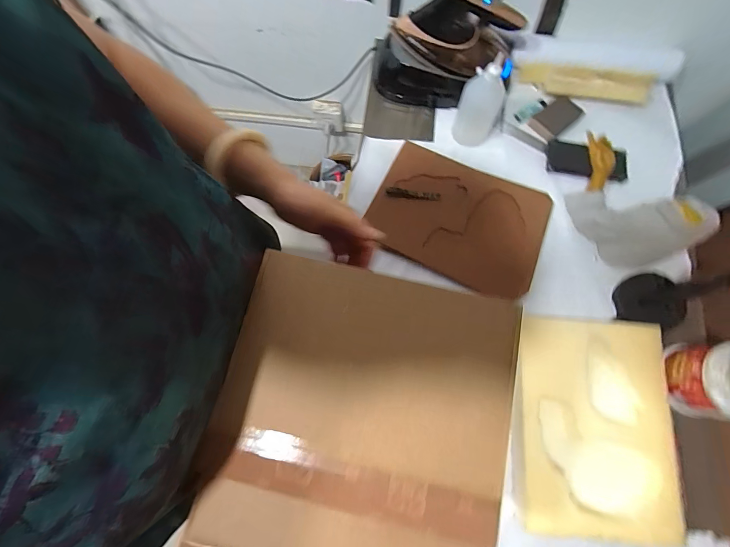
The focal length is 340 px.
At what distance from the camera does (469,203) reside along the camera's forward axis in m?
0.682

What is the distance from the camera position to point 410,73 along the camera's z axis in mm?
723

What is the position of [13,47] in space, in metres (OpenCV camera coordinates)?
(-0.153, -0.098, 0.146)

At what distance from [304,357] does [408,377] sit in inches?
3.77

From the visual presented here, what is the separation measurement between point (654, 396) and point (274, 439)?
62.4 cm

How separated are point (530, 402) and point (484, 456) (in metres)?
0.376

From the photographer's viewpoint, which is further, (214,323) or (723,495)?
(723,495)

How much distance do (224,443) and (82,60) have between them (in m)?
0.277

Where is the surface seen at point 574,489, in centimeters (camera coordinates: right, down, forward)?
(34.1, 35.1, 54.5)

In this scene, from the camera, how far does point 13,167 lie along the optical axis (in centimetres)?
14.6

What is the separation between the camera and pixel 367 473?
27.5 cm

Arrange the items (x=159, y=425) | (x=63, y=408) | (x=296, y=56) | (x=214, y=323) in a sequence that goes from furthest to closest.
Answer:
(x=296, y=56), (x=214, y=323), (x=159, y=425), (x=63, y=408)

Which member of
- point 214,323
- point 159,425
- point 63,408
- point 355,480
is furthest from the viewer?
point 355,480

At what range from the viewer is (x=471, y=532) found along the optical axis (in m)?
0.267

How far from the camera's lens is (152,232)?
7.75 inches

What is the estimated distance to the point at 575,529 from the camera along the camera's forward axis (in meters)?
0.515

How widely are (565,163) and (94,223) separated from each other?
0.808m

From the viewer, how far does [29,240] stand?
150 millimetres

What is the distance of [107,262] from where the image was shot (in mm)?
178

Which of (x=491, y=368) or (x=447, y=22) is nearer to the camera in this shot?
(x=491, y=368)

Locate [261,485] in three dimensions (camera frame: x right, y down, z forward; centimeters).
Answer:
(-8.5, 17.5, 27.6)

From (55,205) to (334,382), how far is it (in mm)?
226

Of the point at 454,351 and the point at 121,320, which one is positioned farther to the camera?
the point at 454,351
